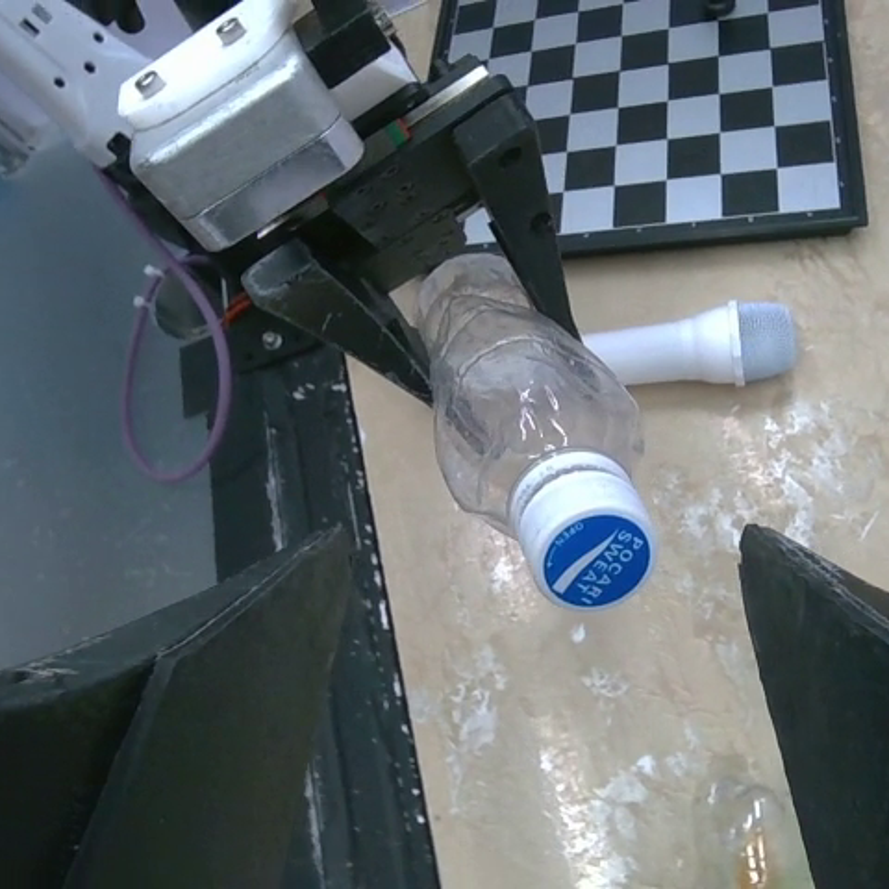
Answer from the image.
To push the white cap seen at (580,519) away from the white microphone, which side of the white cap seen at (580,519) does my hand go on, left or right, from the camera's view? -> right
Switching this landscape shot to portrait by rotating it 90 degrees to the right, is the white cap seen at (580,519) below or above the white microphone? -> above
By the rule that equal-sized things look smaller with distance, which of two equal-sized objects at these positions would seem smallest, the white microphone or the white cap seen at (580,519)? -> the white microphone
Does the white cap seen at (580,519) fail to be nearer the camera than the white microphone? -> no
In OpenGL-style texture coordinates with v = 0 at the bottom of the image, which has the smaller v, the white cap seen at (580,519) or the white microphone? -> the white cap
